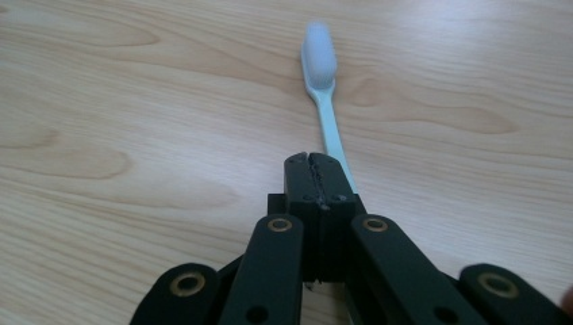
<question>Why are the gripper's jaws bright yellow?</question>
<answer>The gripper's jaws are not yellow; they are black.</answer>
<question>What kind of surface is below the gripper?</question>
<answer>A light wood-grain surface</answer>
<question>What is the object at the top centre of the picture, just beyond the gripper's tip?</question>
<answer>It is a pale blue toothbrush.</answer>
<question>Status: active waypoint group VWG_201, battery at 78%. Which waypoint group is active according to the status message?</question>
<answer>The active waypoint group is VWG_201.</answer>
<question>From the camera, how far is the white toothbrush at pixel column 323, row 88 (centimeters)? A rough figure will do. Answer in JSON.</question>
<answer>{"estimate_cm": 12}</answer>
